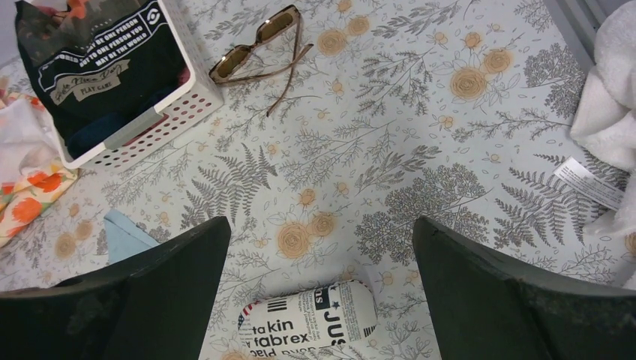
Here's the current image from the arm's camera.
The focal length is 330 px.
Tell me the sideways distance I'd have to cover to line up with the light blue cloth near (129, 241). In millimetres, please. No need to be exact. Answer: left by 273
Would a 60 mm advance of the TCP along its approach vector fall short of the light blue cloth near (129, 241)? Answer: Yes.
